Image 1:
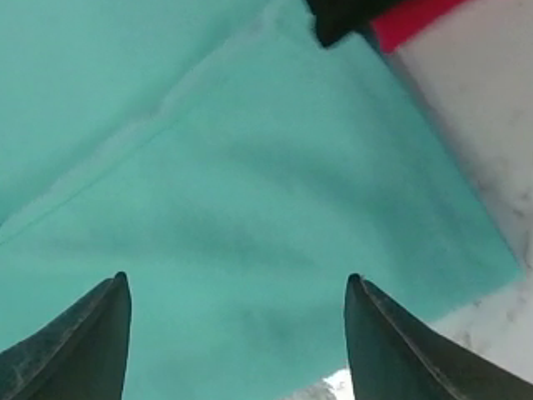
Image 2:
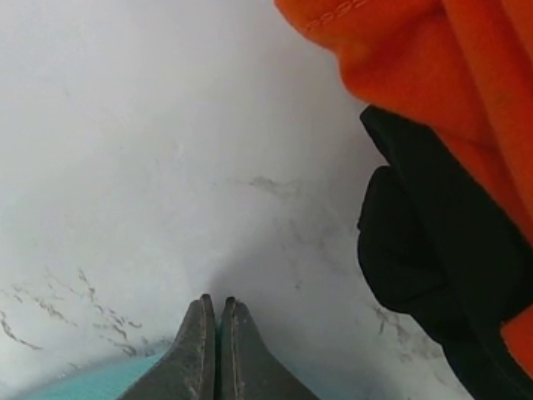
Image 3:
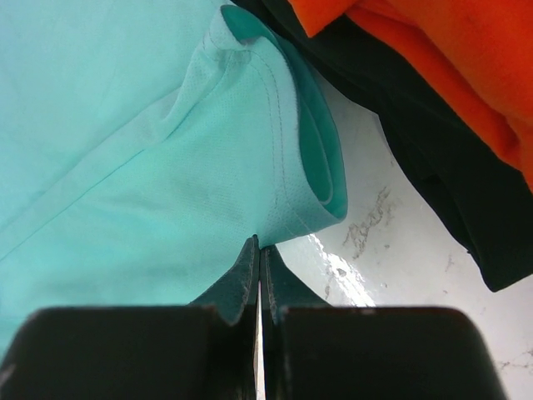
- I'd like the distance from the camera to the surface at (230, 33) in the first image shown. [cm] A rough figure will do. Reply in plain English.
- Depth: 25 cm.
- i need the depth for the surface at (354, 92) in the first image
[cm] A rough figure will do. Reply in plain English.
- That's 24 cm.
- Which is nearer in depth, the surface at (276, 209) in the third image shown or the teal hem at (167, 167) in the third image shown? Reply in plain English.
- That would be the surface at (276, 209) in the third image shown.
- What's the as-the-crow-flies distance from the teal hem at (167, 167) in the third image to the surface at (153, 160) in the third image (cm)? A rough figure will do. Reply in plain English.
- Around 1 cm.
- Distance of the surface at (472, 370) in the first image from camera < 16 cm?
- Yes
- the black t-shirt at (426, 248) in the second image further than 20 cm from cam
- No
